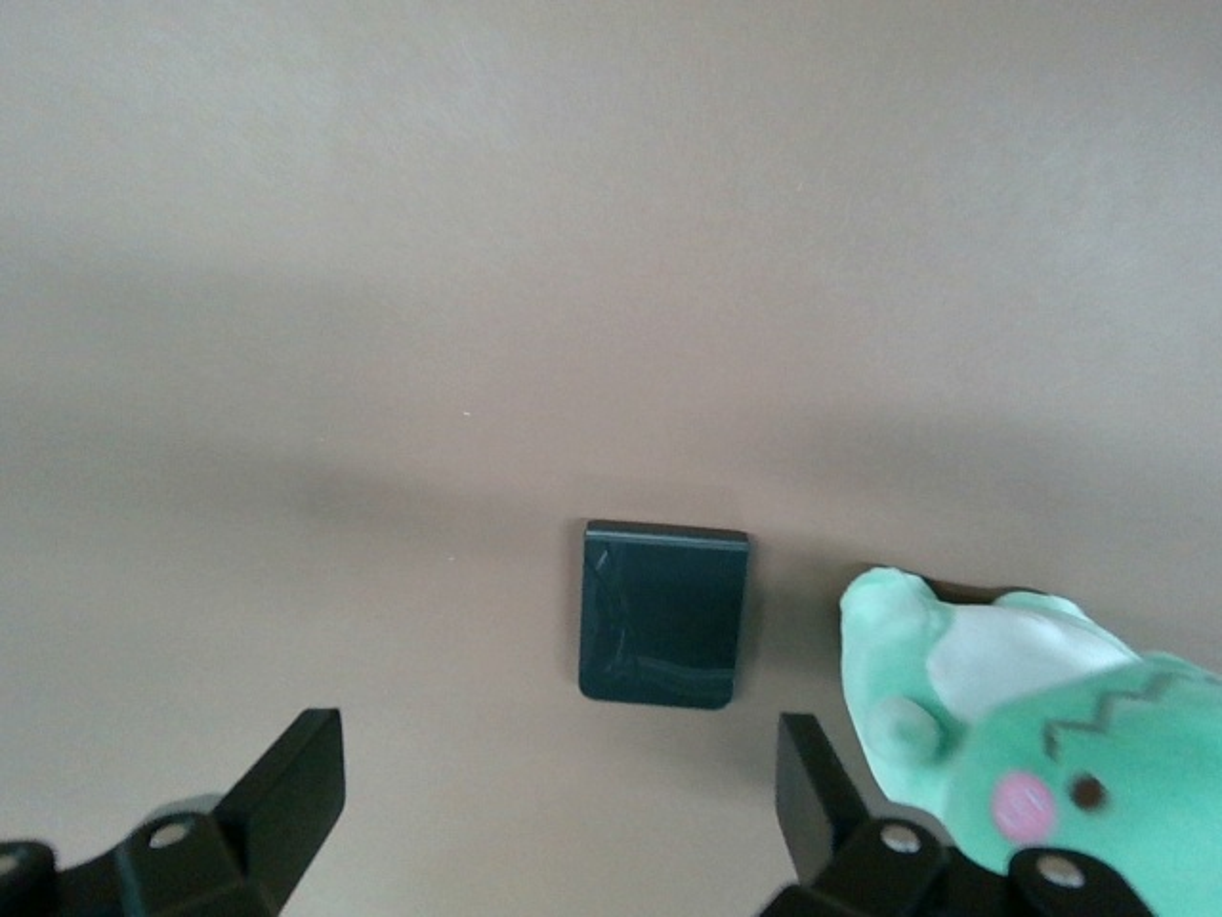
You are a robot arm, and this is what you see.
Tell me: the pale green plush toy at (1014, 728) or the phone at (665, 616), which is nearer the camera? the pale green plush toy
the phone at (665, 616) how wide 7.2 centimetres
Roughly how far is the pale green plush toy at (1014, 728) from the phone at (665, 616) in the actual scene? 15.5 centimetres
